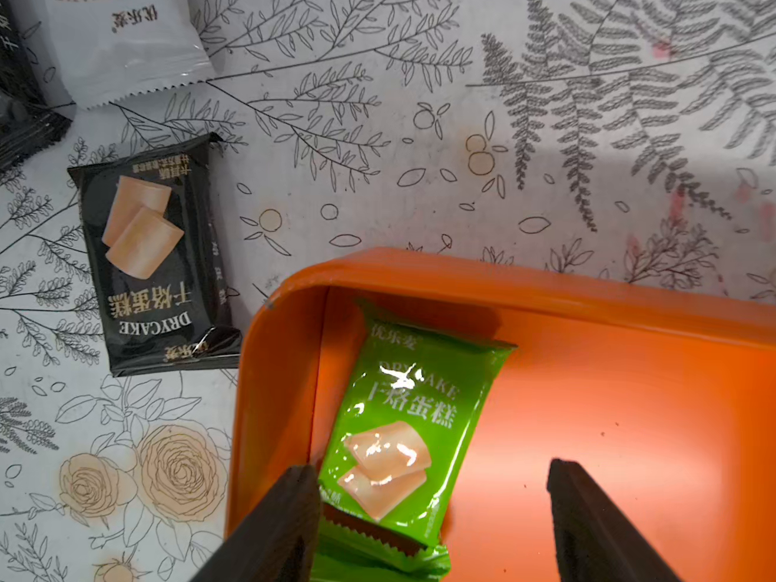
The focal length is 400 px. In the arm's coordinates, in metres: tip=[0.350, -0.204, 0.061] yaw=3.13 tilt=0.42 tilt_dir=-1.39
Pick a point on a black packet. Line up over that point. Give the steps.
Black packet: at (166, 310)
Going straight down, the gripper lands at: (435, 418)
Gap right in the image ~ -0.093 m
Gap up in the image ~ 0.030 m
Image right, in the arm's axes = (cos(yaw), sin(yaw)) = (cos(3.13), sin(3.13)) = (-1.000, 0.012)
Image up, in the arm's axes = (-sin(yaw), cos(yaw)) = (-0.012, -1.000)
Move = gap right * image right + gap up * image up = -0.093 * (-1.000, 0.012) + 0.030 * (-0.012, -1.000) = (0.093, -0.031) m
Goal = tip + move = (0.350, -0.204) + (0.093, -0.031) = (0.443, -0.235) m
Distance to move = sqrt(0.093**2 + (-0.031)**2) = 0.098 m
Already lined up (within 0.02 m)? 0.098 >= 0.02, so no
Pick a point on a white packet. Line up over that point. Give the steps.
White packet: at (126, 40)
Going straight down, the gripper lands at: (435, 418)
Gap right in the image ~ -0.101 m
Gap up in the image ~ 0.115 m
Image right, in the arm's axes = (cos(yaw), sin(yaw)) = (cos(3.13), sin(3.13)) = (-1.000, 0.012)
Image up, in the arm's axes = (-sin(yaw), cos(yaw)) = (-0.012, -1.000)
Move = gap right * image right + gap up * image up = -0.101 * (-1.000, 0.012) + 0.115 * (-0.012, -1.000) = (0.100, -0.116) m
Goal = tip + move = (0.350, -0.204) + (0.100, -0.116) = (0.450, -0.320) m
Distance to move = sqrt(0.100**2 + (-0.116)**2) = 0.153 m
Already lined up (within 0.02 m)? 0.153 >= 0.02, so no
